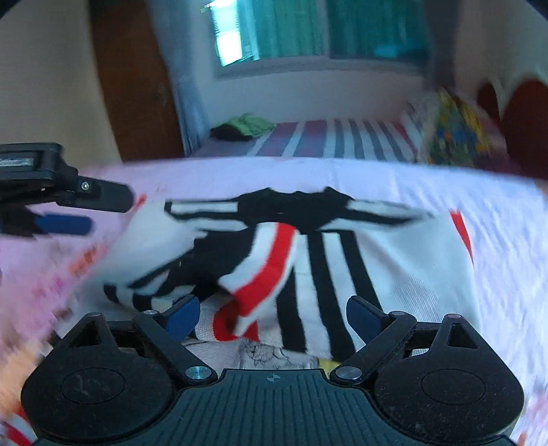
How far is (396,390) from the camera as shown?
47mm

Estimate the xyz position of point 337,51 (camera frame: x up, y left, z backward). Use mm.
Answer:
(1299, -435, -1410)

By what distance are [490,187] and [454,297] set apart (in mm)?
340

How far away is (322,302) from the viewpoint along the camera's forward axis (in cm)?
22.6

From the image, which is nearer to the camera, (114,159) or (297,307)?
(297,307)

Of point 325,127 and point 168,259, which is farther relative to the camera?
point 325,127

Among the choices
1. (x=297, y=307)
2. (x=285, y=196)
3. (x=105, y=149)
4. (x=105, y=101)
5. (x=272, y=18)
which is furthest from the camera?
(x=105, y=149)

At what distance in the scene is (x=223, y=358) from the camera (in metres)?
0.201

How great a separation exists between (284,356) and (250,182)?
33.2 centimetres

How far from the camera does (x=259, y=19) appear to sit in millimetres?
1346

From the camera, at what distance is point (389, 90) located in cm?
142.1

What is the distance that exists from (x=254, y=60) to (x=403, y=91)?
3.512 feet

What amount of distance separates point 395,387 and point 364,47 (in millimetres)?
1980

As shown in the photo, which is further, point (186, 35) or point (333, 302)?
point (186, 35)

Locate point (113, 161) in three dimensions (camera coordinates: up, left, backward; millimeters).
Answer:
(763, 1626, -2130)

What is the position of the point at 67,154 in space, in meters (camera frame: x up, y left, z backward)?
(0.755, 1.901, -1.673)

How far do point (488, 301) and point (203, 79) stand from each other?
6.659 feet

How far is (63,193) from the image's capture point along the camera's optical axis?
113 millimetres

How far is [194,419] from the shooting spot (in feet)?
0.133

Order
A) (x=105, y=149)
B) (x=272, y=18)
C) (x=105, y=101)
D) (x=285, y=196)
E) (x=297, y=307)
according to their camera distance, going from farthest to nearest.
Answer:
(x=105, y=149)
(x=105, y=101)
(x=272, y=18)
(x=285, y=196)
(x=297, y=307)

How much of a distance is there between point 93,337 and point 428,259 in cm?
27.5

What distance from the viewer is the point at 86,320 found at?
0.237 feet

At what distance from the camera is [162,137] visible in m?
1.899
